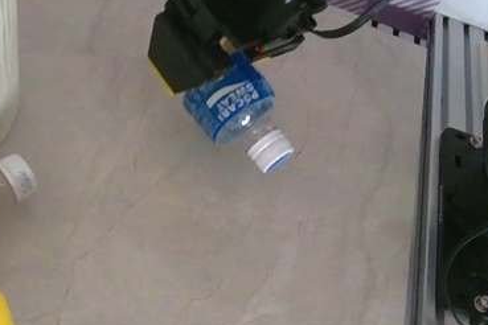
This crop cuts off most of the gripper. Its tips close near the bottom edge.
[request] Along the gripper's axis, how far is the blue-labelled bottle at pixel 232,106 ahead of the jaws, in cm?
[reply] 28.2 cm
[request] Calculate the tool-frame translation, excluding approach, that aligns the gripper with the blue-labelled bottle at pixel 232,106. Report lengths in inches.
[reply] 1.0 in to the left; 3.4 in down
